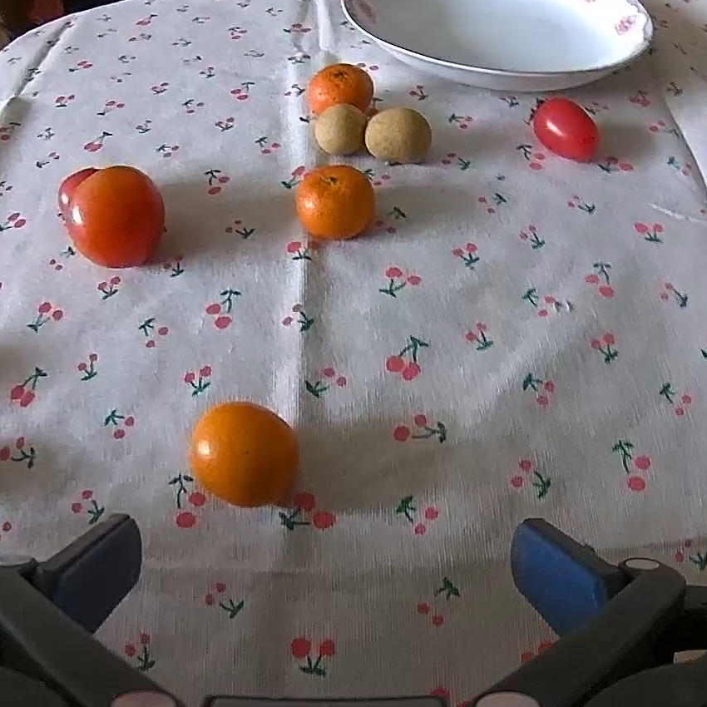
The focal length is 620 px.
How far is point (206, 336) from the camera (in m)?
0.233
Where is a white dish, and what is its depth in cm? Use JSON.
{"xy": [494, 20], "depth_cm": 32.7}
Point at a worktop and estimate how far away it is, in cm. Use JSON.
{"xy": [569, 319], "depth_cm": 21.7}
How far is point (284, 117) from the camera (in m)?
0.301
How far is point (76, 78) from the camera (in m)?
0.354
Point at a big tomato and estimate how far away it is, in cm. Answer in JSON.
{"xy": [116, 215], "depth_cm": 22.9}
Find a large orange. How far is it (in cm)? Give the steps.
Location: (244, 454)
Opposite edges: (189, 454), (299, 454)
Span in the image = 299 - 189 = 110 px
True span ≈ 3.3 cm
Depth = focal length * true span / span in the image = 620 * 3.3 / 110 = 18.6 cm
